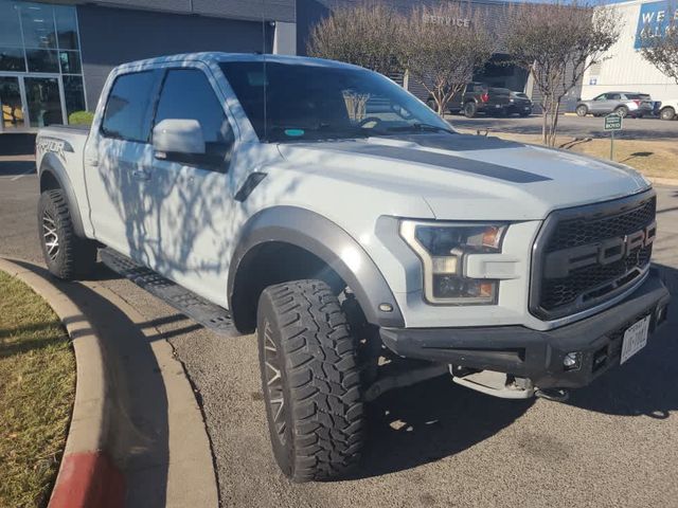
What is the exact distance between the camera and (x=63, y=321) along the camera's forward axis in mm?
4262

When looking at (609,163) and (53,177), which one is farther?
(53,177)

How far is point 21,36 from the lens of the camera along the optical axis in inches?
929

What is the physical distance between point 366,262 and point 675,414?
2291 millimetres

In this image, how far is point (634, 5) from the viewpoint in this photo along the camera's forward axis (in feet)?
142

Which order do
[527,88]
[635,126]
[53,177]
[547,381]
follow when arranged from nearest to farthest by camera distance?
1. [547,381]
2. [53,177]
3. [635,126]
4. [527,88]

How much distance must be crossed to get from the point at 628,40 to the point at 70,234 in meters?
50.2

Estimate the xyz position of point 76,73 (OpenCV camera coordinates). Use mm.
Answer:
(-11294, -7780, 25234)

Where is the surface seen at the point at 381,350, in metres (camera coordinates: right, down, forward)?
(0.21, 0.48, 2.87)

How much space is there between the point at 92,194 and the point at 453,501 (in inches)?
144

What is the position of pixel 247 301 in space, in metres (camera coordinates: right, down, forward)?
(-0.49, 0.25, 3.15)

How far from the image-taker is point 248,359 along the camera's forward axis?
13.4ft

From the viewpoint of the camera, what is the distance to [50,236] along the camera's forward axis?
5500 millimetres

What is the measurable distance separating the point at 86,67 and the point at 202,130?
81.7ft

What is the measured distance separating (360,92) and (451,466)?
2434 mm

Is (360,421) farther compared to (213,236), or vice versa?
(213,236)

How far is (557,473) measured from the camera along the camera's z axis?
2830mm

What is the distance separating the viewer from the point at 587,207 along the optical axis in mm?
2459

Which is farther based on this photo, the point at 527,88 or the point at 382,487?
the point at 527,88

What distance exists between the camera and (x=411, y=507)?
2588 mm

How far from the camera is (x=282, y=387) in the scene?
2.60 m

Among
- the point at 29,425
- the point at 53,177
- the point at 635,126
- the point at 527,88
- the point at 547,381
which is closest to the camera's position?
the point at 547,381

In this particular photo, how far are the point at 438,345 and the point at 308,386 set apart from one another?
0.57 meters
